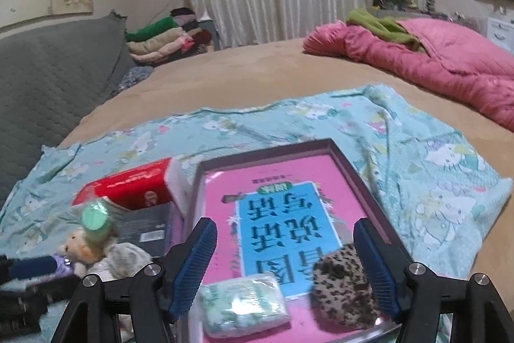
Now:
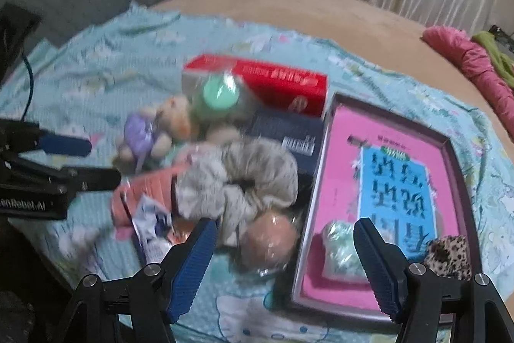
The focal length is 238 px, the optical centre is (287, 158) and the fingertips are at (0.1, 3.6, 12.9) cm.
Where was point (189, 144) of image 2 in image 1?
[97, 263]
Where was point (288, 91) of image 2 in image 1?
[140, 189]
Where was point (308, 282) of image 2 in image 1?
out of view
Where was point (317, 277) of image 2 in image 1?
[213, 338]
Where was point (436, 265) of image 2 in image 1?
[335, 284]
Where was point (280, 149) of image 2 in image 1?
[130, 247]
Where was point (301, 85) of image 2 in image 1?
[148, 179]
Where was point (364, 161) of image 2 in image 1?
[240, 213]
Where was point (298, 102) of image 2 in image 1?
[149, 195]
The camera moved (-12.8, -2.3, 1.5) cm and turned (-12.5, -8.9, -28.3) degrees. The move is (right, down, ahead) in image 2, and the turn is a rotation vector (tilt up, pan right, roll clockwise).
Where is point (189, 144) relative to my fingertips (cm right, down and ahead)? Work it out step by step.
Same point in image 1: (97, 263)
Lens distortion: too large to triangulate
Depth by eye: about 24.3 cm
Right of the camera: about -10.6 cm
Down from the camera: about -1.6 cm
Offset = (right, down, depth) - fingertips = (-10.6, -1.6, 24.3) - (0.1, 3.6, 12.9) = (-10.7, -5.2, 11.4) cm
Would the fingertips close on that exact spot? no
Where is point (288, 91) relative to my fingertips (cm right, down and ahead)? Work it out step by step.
Same point in image 1: (140, 189)
Lens distortion: too large to triangulate
Depth by eye: about 25.0 cm
Right of the camera: about 0.1 cm
Down from the camera: about -7.2 cm
Offset = (right, down, depth) - fingertips = (0.1, -7.2, 25.0) - (0.1, 3.6, 12.9) = (0.0, -10.8, 12.1) cm
Would the fingertips close on that exact spot? no
